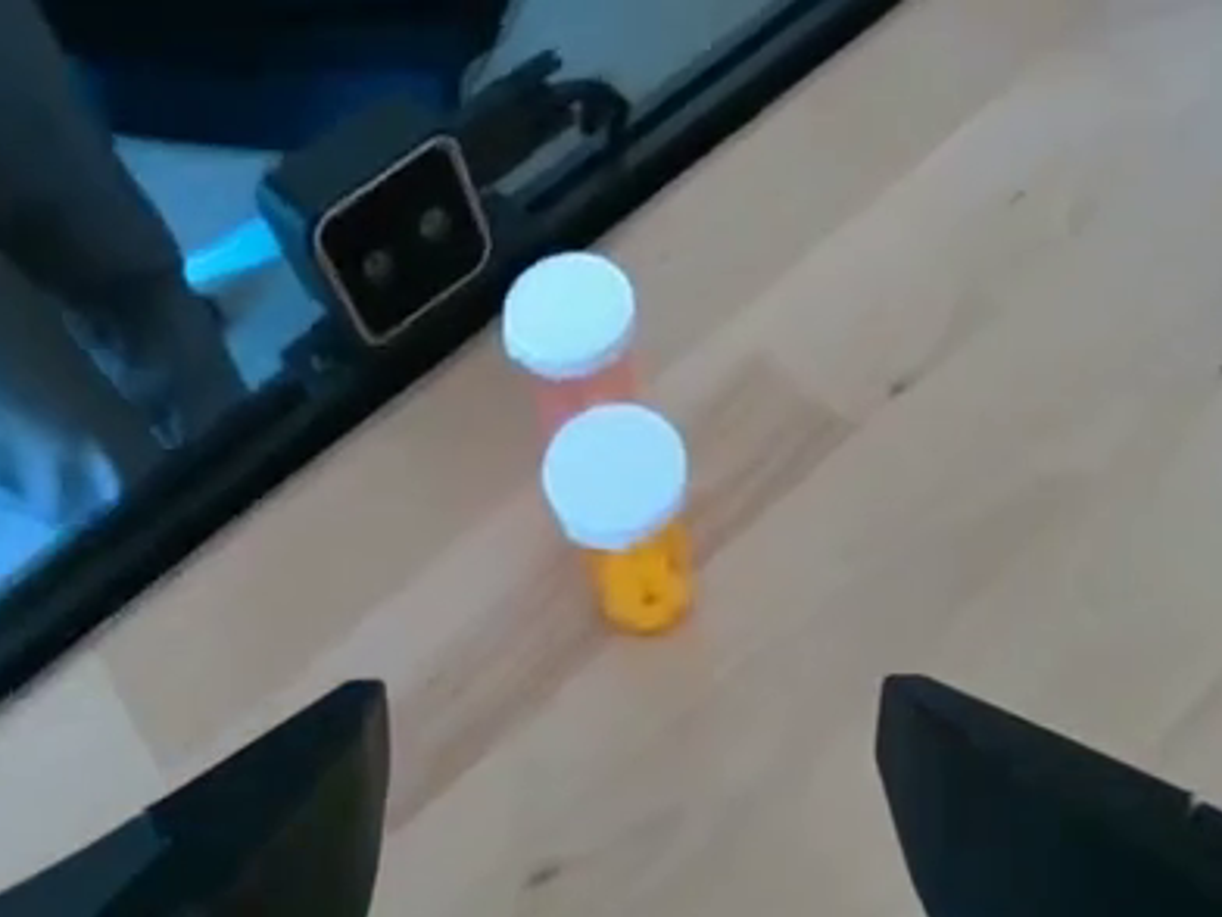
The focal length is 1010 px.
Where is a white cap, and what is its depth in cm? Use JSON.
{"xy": [612, 469], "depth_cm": 18.6}
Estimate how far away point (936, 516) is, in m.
0.235
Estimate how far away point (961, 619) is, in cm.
22.4
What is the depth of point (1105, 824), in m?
0.073
